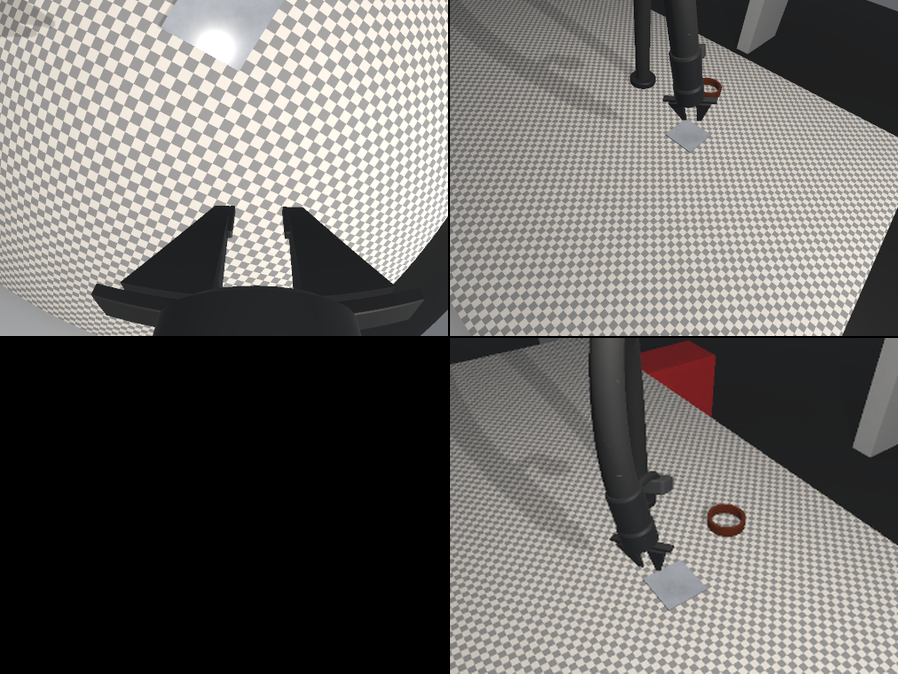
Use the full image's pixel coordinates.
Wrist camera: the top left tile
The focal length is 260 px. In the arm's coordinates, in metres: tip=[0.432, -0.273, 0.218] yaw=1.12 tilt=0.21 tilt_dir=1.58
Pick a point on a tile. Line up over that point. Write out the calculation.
Tile: pixel (223, 12)
Where the gripper would land: (231, 122)
Gap right in the image ≈ -0.010 m
Gap up in the image ≈ 0.124 m
Image right, in the arm's axes = (cos(yaw), sin(yaw)) = (cos(1.12), sin(1.12)) = (0.436, 0.900)
Image up, in the arm's axes = (-sin(yaw), cos(yaw)) = (-0.900, 0.436)
Move = gap right × image right + gap up × image up = -0.010 × (0.436, 0.900) + 0.124 × (-0.900, 0.436) = (-0.116, 0.045) m
New position = tip + move = (0.432, -0.273) + (-0.116, 0.045) = (0.316, -0.228) m
Length of the move = √((-0.116)² + 0.045²) = 0.124 m
Already lined up (within 0.02 m)? 0.124 ≥ 0.02, so no
